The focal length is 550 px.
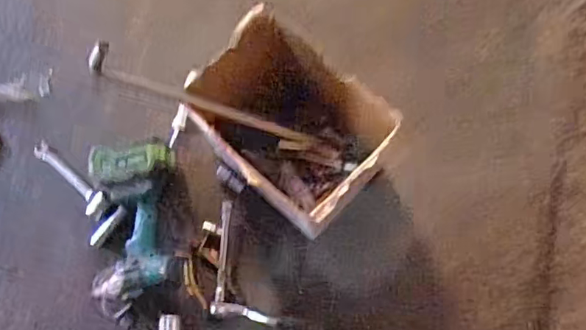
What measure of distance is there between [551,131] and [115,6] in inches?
35.48

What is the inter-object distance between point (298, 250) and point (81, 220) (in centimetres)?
40.1

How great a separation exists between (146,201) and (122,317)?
0.691ft

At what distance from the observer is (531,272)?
3.445ft

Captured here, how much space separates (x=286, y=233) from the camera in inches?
38.50

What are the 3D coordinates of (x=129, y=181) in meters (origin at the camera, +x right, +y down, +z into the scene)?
(-0.281, 0.029, 0.949)

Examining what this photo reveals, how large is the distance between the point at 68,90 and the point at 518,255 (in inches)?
36.30

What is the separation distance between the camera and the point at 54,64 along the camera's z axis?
3.594 ft

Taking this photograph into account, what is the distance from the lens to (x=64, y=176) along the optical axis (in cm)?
102.7

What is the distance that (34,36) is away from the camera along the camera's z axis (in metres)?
1.122

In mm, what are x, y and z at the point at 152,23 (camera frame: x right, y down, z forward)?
(-302, -303, 1186)

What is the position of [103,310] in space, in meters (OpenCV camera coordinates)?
(-0.335, 0.257, 0.966)

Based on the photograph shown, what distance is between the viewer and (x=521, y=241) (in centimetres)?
105.9

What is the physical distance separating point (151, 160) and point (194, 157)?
8.9cm

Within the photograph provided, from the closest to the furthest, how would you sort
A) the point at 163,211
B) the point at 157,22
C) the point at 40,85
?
1. the point at 163,211
2. the point at 40,85
3. the point at 157,22

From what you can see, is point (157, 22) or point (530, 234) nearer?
point (530, 234)

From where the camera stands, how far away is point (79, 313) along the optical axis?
3.264 feet

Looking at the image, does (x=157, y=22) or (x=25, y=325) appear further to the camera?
(x=157, y=22)

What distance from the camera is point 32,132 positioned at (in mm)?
1045

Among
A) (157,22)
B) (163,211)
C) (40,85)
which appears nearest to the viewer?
(163,211)

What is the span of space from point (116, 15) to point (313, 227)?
1.978 ft

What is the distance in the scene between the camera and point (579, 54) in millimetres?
1090
